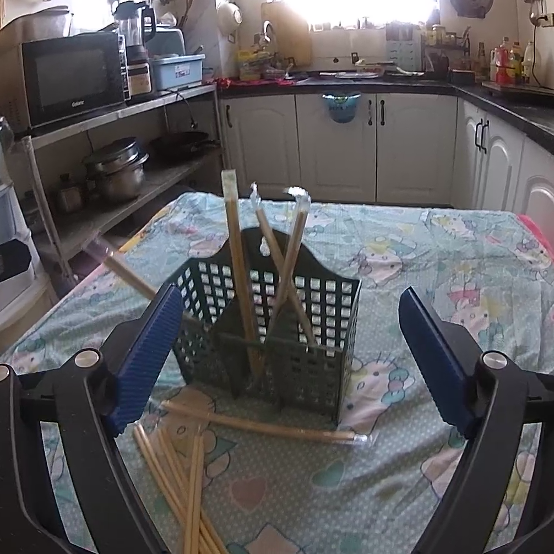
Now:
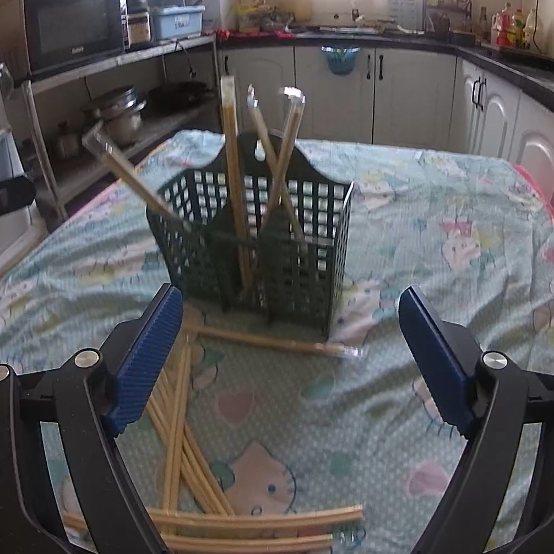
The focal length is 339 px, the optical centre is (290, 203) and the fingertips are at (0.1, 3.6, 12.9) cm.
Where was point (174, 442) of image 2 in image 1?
[191, 524]
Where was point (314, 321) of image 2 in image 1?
[323, 409]
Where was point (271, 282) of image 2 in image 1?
[279, 370]
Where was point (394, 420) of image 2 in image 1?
[402, 501]
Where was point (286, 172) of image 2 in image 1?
[293, 270]
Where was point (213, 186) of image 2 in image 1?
[219, 277]
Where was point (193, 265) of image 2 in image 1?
[200, 357]
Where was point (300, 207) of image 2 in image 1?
[307, 301]
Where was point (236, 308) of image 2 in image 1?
[246, 394]
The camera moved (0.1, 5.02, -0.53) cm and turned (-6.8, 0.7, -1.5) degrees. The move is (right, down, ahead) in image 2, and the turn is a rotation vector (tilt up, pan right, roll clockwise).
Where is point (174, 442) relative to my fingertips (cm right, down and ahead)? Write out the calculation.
In image 1: (191, 524)
Lens distortion: too large to triangulate
Estimated depth ≈ 19.7 cm
Right of the camera ≈ -8.7 cm
Down from the camera ≈ 18.0 cm
From the fingertips = (right, down, depth) - fingertips = (-8.7, 18.0, 19.7) - (0.1, 3.6, 12.9) = (-8.8, 14.4, 6.8) cm
Between the fingers? no
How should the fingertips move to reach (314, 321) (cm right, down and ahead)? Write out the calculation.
In image 1: (323, 409)
Lens distortion: too large to triangulate
Estimated depth ≈ 30.0 cm
Right of the camera ≈ 2.2 cm
Down from the camera ≈ 10.9 cm
From the fingertips = (right, down, depth) - fingertips = (2.2, 10.9, 30.0) - (0.1, 3.6, 12.9) = (2.1, 7.3, 17.1) cm
Between the fingers? no
